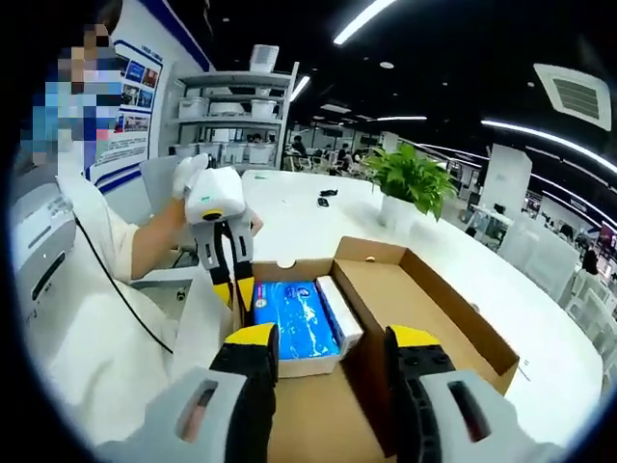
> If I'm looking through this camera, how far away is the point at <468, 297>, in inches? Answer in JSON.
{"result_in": 16.6}
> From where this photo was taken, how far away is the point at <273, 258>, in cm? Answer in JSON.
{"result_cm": 46.3}
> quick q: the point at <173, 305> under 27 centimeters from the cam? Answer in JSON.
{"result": false}
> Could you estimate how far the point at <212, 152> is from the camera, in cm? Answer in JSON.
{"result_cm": 202.7}
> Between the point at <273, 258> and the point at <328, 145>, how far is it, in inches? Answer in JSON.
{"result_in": 219.6}
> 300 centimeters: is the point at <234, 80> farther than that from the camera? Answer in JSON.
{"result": false}
